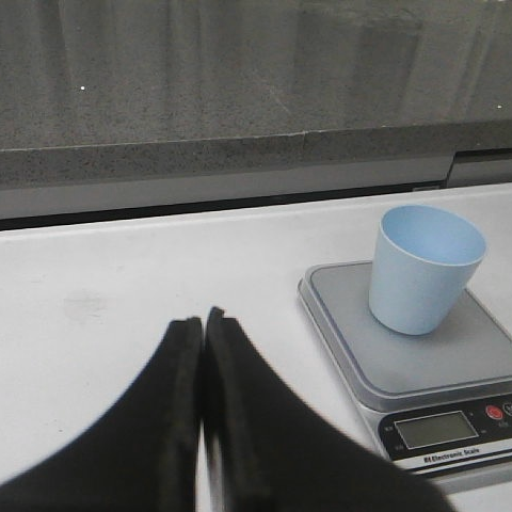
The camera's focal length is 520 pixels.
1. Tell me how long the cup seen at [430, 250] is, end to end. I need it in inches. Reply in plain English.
At full length, the cup seen at [430, 250] measures close to 3.9 inches.
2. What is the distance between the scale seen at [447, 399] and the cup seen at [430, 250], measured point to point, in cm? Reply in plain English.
Measured point to point, the scale seen at [447, 399] and the cup seen at [430, 250] are 11.2 centimetres apart.
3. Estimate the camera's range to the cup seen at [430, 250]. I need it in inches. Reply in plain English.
Seen from the camera, the cup seen at [430, 250] lies at a depth of 16.3 inches.
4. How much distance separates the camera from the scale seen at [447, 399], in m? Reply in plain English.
In this image, the depth of the scale seen at [447, 399] is roughly 0.387 metres.
